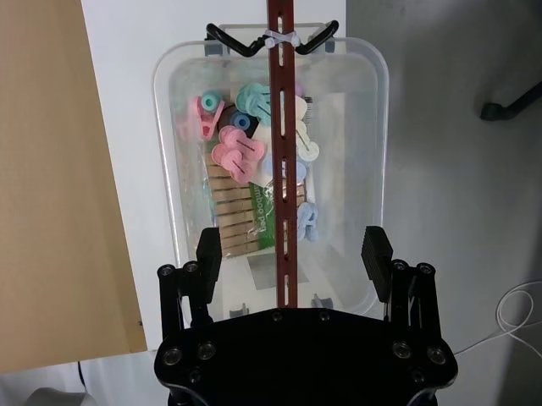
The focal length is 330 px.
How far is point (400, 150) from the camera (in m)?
1.111
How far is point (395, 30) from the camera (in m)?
1.013
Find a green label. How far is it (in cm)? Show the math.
Position in the image: (260, 194)
Endpoints: (260, 187), (269, 246)
Span in the image = √((269 - 260)² + (246 - 187)²) = 60 px
True span ≈ 8.1 cm
Distance = focal length · true span / span in the image = 330 · 8.1 / 60 = 44.5 cm
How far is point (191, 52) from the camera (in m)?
0.254
